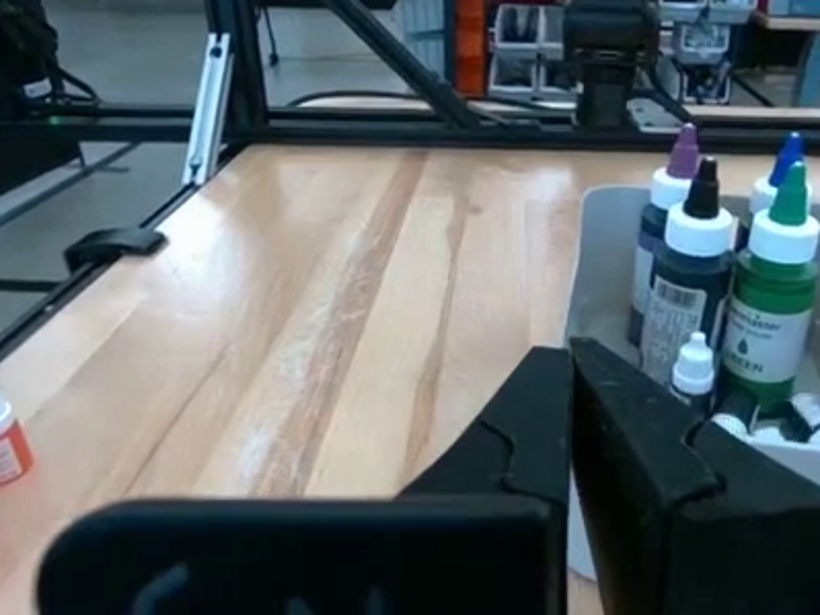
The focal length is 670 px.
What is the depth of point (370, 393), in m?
0.330
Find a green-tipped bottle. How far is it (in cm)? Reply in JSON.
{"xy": [767, 330], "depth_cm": 28.7}
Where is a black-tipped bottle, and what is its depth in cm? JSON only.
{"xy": [693, 262], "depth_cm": 28.7}
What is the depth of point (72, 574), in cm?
3.7
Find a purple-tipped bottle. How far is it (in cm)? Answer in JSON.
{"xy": [671, 182], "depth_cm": 32.0}
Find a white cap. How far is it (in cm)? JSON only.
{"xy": [693, 369], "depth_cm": 28.7}
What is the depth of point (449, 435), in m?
0.306
